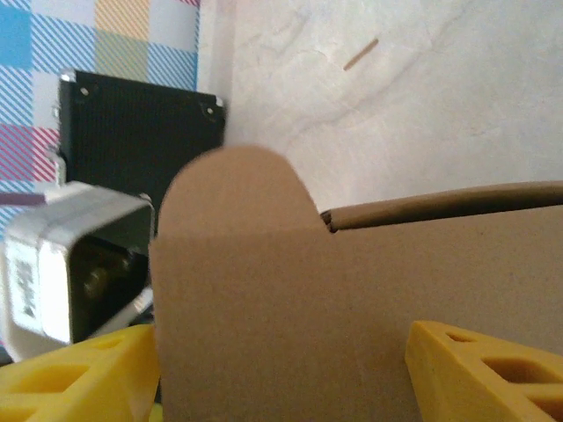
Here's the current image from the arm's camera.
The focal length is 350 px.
- What's the distance between the black hard case near (132, 132) and the surface at (254, 205)? Report lengths in millimetres. No need to be exact.
= 406
- what is distance of the black hard case near (132, 132) to the camera
Report lengths in millimetres. No need to be exact.
= 444
- Distance of the surface at (354, 85) from camera < 400 mm? (yes/no)
= yes
